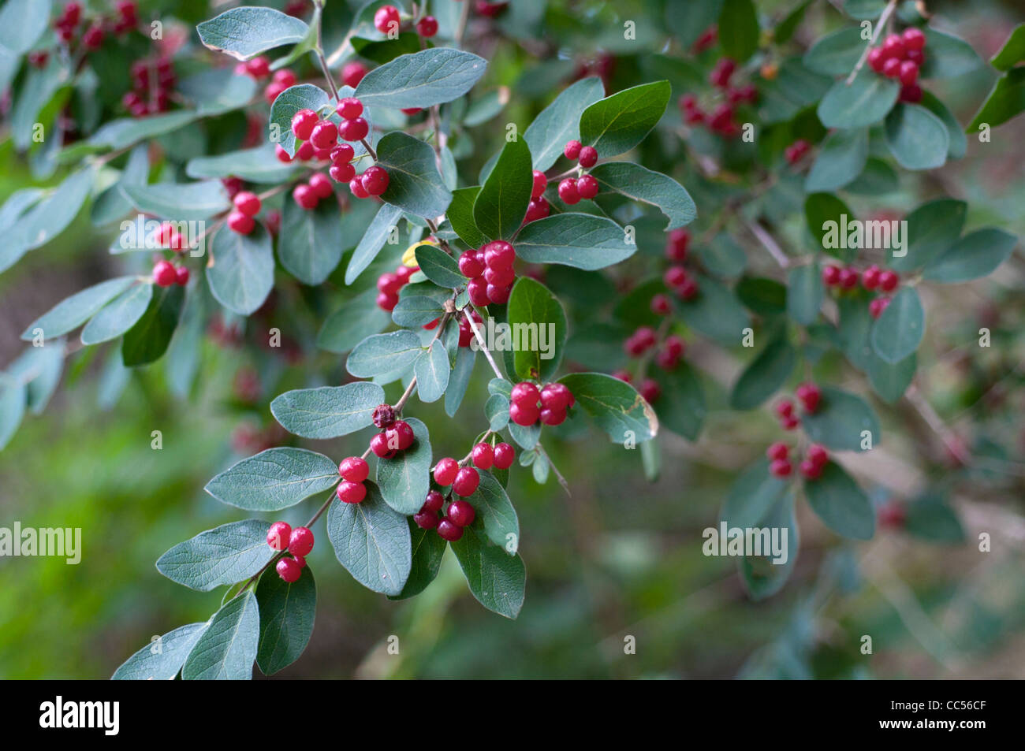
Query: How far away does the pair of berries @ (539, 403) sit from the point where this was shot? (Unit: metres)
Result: 0.232 metres
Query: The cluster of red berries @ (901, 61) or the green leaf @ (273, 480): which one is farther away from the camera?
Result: the cluster of red berries
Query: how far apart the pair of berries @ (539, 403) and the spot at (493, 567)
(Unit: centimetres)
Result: 4.3 centimetres
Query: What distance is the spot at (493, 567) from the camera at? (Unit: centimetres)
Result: 23.8 centimetres
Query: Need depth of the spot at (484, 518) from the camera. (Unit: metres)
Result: 0.234 metres
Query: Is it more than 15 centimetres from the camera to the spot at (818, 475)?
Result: yes
